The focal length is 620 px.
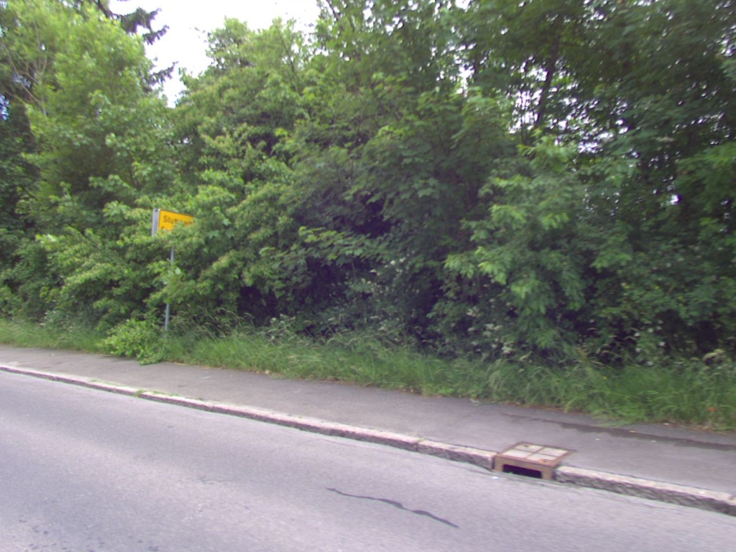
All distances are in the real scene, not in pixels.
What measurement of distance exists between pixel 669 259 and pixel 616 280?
74 cm

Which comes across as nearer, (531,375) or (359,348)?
(531,375)

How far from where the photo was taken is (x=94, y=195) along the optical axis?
51.7 ft

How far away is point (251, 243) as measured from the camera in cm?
1104

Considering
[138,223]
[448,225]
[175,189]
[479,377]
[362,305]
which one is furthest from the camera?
[138,223]

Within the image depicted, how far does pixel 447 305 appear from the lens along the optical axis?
9987mm

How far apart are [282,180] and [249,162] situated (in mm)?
1460

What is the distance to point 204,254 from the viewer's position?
11.1 metres

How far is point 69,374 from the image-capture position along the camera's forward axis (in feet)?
36.5

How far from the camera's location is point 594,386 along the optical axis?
22.2 feet

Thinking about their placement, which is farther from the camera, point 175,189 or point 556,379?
point 175,189

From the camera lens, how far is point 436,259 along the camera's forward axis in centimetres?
945

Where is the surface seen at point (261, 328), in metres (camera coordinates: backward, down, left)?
(-11.86, 0.97, 2.06)

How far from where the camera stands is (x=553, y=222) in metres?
6.77

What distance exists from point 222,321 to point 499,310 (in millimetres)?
6330

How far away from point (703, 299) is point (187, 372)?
25.4ft

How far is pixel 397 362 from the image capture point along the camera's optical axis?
328 inches

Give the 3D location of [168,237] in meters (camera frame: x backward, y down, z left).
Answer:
(-12.13, -0.74, 3.95)

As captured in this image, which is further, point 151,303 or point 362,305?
point 151,303

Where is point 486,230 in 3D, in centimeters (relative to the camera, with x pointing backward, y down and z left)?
(-811, -58, -154)

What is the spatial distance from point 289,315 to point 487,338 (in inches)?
186

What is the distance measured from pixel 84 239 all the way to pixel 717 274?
12659 millimetres

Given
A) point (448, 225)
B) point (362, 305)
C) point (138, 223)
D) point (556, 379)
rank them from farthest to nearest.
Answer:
point (138, 223) > point (362, 305) > point (448, 225) > point (556, 379)
